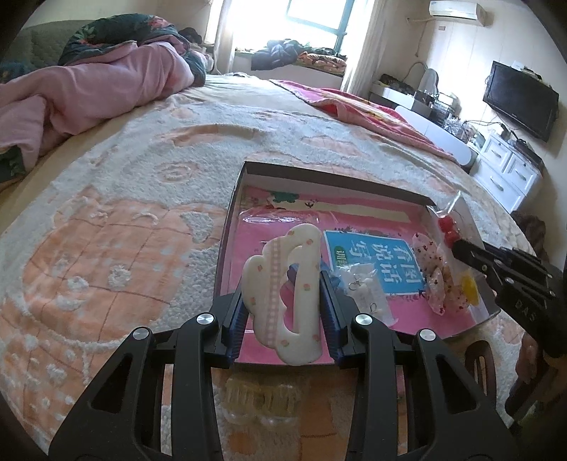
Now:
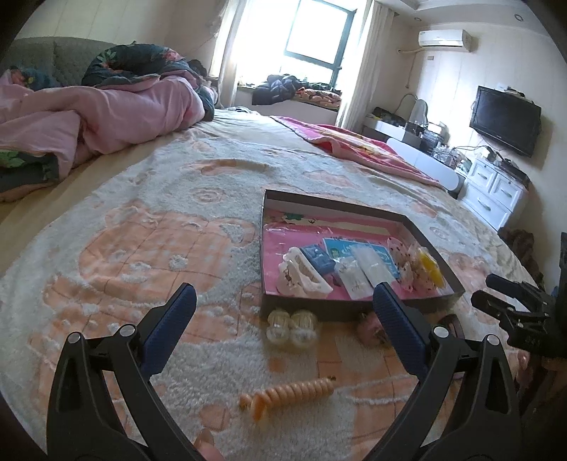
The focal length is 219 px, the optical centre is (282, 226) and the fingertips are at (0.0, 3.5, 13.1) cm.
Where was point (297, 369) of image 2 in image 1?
[270, 449]
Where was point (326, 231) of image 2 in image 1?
[328, 218]
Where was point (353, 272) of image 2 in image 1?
[369, 290]
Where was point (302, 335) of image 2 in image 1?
[275, 420]
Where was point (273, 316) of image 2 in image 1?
[232, 388]
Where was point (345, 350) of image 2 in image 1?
[343, 415]
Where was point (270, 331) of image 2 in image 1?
[228, 411]
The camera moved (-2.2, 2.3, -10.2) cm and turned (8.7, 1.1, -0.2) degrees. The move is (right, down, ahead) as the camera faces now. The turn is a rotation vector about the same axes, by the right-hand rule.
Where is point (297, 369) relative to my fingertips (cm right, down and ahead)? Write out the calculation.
In image 1: (270, 449)
Lens distortion: too large to triangulate
Estimated depth ≈ 16.1 cm
Right of the camera ≈ 1.3 cm
Down from the camera ≈ 12.5 cm
Offset = (right, down, depth) - fingertips = (1.3, 12.5, 16.1) - (0.0, 3.5, 13.1) = (1.3, 9.0, 3.0) cm
Between the fingers? no
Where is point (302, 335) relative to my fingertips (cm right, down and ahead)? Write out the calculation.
In image 1: (275, 420)
Lens distortion: too large to triangulate
Estimated depth ≈ 16.7 cm
Right of the camera ≈ 1.7 cm
Down from the camera ≈ 9.2 cm
Offset = (right, down, depth) - fingertips = (1.7, 9.2, 16.7) - (0.0, 3.5, 13.1) = (1.7, 5.7, 3.6) cm
Between the fingers? no
